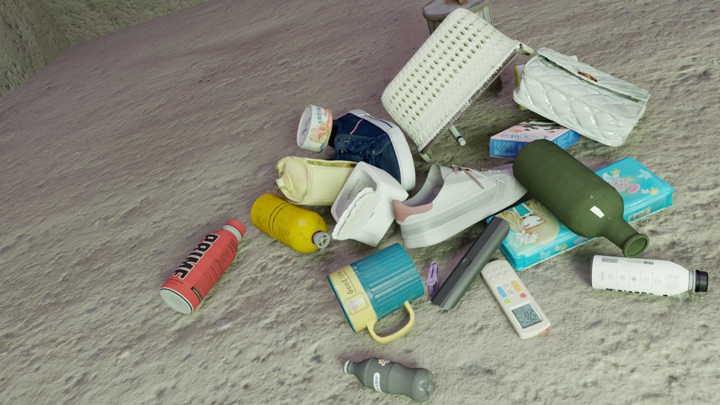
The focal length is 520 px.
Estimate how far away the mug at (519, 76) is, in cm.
94.4
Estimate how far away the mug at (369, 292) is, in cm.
67.6
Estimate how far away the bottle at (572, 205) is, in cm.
64.8
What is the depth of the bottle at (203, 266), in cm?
85.6
